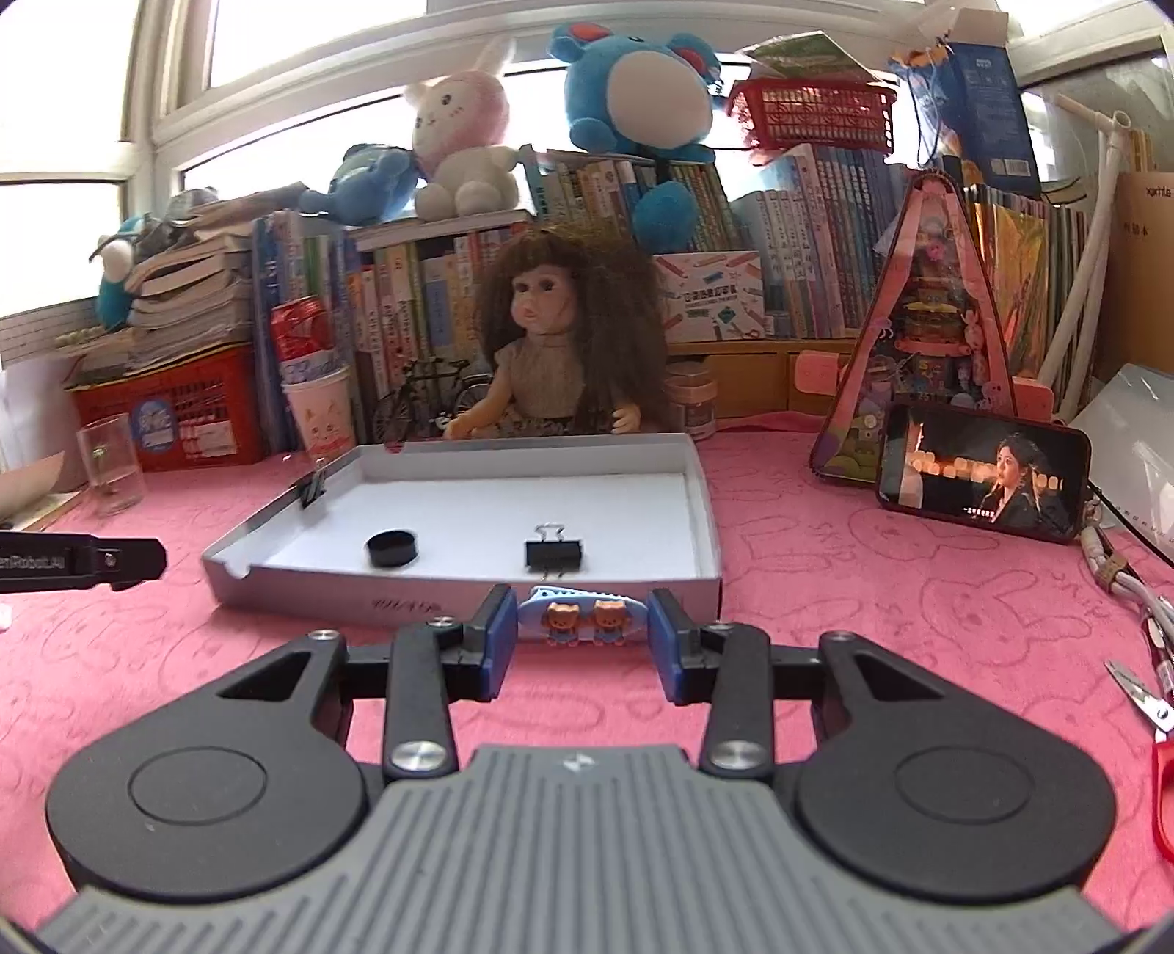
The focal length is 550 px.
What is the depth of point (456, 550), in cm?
34.9
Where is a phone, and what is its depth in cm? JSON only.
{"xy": [960, 465], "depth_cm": 32.1}
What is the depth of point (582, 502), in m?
0.410
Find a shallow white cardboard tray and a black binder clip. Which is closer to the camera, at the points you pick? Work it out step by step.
Shallow white cardboard tray: pixel (633, 498), depth ≈ 40.7 cm
Black binder clip: pixel (556, 555), depth ≈ 31.7 cm
Compare the depths: 31.7 < 40.7
Answer: black binder clip
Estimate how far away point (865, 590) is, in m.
0.267
